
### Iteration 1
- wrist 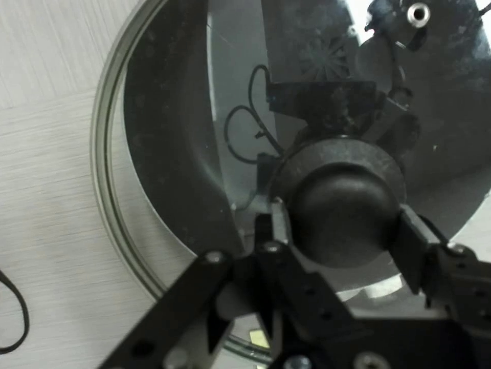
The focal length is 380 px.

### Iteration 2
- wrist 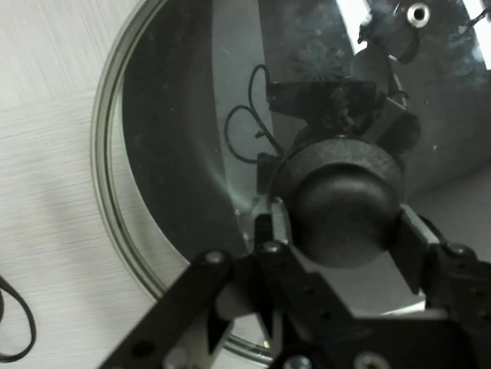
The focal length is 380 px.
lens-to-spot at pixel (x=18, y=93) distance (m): 0.323
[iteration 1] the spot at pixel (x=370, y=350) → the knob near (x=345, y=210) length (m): 0.082
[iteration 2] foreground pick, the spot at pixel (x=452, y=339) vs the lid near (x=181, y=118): spot at pixel (x=452, y=339)
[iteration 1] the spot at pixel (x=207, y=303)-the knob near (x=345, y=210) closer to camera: spot at pixel (x=207, y=303)
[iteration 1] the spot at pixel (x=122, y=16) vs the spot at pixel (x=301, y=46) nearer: spot at pixel (x=301, y=46)
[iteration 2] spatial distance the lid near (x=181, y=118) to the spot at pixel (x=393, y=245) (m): 0.140
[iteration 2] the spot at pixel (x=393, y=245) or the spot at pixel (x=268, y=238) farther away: spot at pixel (x=393, y=245)
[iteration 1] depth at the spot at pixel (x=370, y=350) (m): 0.074
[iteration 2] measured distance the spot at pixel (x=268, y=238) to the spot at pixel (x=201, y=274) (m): 0.034
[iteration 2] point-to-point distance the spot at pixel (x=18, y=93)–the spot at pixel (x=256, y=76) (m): 0.222
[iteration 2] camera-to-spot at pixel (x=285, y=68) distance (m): 0.208
